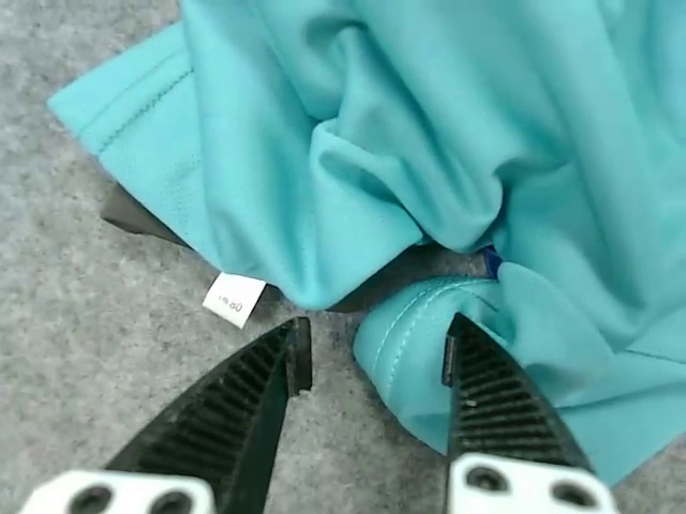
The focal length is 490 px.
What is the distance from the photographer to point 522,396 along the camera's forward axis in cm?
9.5

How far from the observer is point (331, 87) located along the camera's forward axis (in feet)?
0.368

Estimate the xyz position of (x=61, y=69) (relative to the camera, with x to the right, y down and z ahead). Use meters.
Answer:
(-0.080, -0.054, 0.144)

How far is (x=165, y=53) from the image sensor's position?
133 millimetres

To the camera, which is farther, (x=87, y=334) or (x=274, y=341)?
(x=87, y=334)

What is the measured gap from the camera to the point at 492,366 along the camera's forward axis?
10.4 centimetres

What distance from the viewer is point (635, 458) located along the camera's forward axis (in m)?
0.128

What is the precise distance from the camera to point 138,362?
14.3 cm

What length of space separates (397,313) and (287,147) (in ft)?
0.178

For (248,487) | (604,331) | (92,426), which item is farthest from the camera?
(92,426)

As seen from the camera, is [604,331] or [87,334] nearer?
[604,331]

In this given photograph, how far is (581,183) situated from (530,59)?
2.9cm

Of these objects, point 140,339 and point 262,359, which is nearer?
point 262,359

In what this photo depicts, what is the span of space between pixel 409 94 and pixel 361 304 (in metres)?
0.064

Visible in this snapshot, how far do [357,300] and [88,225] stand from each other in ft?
0.269

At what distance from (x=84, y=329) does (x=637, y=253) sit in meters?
0.143

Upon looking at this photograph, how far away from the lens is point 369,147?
0.111 meters

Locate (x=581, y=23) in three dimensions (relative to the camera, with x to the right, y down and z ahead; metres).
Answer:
(0.045, -0.042, 0.088)

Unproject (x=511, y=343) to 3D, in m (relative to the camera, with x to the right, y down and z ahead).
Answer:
(0.043, 0.021, 0.116)

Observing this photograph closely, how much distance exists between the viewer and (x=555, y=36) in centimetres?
8.9

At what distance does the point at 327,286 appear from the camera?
0.108 metres

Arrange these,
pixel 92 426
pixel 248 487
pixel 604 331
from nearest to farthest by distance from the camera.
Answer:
pixel 248 487
pixel 604 331
pixel 92 426

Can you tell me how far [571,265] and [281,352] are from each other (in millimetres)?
70
